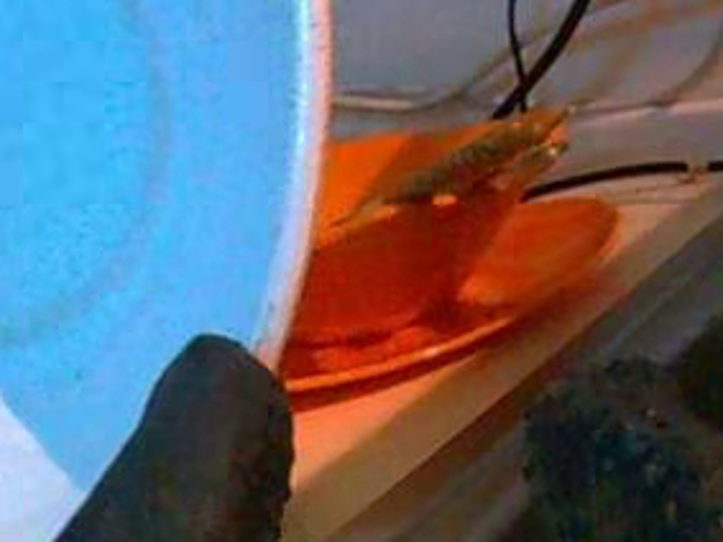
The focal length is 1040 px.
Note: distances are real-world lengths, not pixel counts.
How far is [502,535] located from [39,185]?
0.160 m

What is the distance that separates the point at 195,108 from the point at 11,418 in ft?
0.203

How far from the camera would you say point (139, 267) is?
0.153 m

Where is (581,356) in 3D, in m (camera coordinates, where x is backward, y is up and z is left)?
(-0.349, -0.030, -0.074)

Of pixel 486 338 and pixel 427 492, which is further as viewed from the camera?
pixel 486 338

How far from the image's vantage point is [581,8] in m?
0.479

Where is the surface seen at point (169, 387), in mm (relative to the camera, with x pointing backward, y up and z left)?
(-92, -11, 18)

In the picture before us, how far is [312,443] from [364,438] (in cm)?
1.8

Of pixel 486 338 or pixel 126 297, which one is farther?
pixel 486 338

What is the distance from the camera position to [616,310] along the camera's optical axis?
383 mm

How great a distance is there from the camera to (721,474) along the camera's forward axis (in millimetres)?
76

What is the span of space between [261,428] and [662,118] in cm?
47.7

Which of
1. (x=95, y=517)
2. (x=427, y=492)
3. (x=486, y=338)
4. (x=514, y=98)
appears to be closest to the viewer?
(x=95, y=517)

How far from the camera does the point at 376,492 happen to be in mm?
292

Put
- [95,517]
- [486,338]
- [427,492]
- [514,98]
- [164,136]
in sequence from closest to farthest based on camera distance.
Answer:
[95,517]
[164,136]
[427,492]
[486,338]
[514,98]

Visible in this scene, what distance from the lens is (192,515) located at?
0.072 m

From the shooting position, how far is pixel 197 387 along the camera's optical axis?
3.56 inches

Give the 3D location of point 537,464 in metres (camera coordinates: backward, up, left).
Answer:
(-0.099, -0.019, -0.017)

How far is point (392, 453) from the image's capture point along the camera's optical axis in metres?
0.313

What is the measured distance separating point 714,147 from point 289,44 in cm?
44.7

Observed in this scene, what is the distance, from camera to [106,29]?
15.5 centimetres

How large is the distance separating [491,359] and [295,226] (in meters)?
0.261

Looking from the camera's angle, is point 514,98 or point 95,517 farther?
point 514,98
